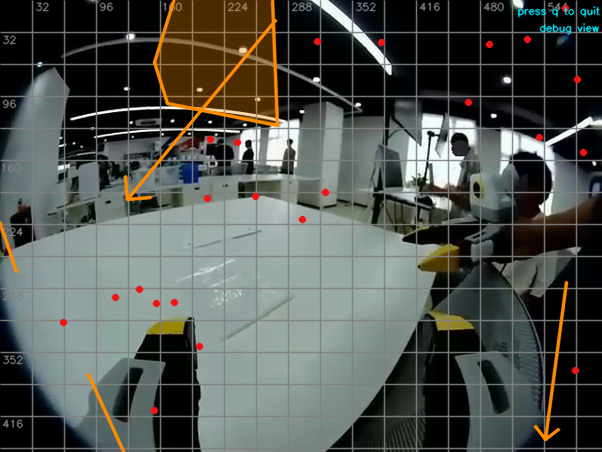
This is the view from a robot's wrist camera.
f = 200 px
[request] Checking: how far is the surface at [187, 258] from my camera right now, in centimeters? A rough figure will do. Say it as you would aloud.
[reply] Forty-seven centimetres
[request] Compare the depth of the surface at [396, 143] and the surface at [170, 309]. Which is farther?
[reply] The surface at [396, 143]
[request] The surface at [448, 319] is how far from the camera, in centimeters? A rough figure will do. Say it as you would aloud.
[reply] Eight centimetres
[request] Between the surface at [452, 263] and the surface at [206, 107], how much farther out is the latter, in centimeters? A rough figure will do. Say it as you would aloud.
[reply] Three hundred seventy-five centimetres
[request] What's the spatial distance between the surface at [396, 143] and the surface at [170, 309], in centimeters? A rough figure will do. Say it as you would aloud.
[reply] Five hundred five centimetres
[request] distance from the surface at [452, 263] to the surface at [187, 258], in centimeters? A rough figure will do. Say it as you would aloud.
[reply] Fifty-seven centimetres
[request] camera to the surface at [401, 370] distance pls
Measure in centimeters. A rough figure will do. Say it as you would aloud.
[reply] Twenty-two centimetres
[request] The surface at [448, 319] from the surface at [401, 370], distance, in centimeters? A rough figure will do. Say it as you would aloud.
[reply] Twenty-two centimetres
